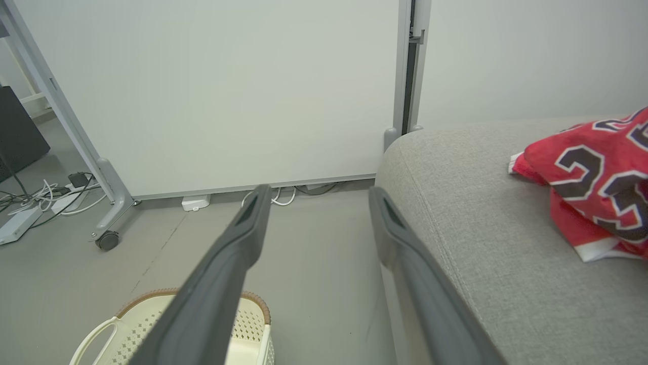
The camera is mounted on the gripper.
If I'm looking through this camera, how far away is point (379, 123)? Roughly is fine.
75 centimetres.
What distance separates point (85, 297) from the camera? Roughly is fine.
64 centimetres.
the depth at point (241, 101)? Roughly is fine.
71 centimetres.
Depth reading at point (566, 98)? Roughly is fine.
71 centimetres.
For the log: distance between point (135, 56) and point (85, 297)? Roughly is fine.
67 centimetres.
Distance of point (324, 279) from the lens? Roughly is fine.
62 centimetres.
